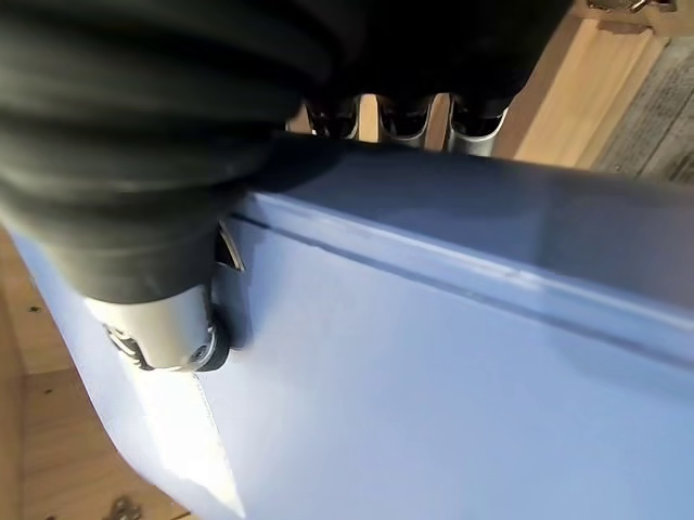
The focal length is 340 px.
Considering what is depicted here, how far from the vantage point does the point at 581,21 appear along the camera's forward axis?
0.52m

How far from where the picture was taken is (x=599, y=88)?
544 mm

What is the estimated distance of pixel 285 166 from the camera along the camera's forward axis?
0.07 metres

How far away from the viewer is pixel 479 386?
6.7cm

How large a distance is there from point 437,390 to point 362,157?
0.178ft

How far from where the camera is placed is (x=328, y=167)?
0.250 feet

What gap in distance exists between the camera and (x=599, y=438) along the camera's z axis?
0.06 meters

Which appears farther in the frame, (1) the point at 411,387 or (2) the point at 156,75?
(1) the point at 411,387

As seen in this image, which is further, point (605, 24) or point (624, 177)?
point (605, 24)

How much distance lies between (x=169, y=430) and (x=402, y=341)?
0.395ft

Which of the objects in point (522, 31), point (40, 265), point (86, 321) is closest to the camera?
point (522, 31)

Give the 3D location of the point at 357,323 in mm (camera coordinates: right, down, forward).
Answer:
(6, 10, 72)

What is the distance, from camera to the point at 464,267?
5.5 cm

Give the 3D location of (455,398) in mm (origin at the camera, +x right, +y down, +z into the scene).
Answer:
(26, 25, 71)

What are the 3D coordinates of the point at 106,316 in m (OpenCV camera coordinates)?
(-0.045, 0.008, 0.071)

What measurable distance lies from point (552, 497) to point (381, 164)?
3.18 inches

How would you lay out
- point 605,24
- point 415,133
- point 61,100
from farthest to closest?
point 605,24 > point 415,133 > point 61,100

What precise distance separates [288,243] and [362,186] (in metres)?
0.02

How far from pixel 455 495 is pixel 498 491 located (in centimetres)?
1.1

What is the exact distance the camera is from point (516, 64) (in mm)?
77

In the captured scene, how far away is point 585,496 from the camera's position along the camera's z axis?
0.222 feet

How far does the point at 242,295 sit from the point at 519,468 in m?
0.07

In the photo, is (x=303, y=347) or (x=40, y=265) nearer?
(x=303, y=347)
